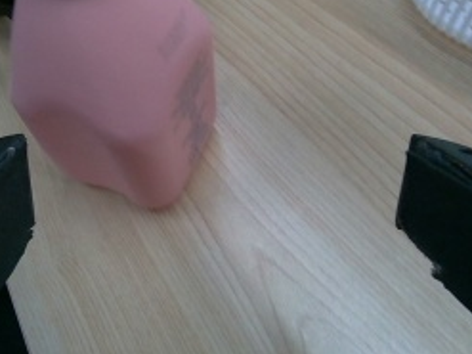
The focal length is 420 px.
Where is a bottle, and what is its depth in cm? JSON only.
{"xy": [113, 102], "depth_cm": 13.5}
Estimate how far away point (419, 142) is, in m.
0.088
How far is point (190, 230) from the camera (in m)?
0.188
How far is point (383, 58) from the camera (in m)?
0.233
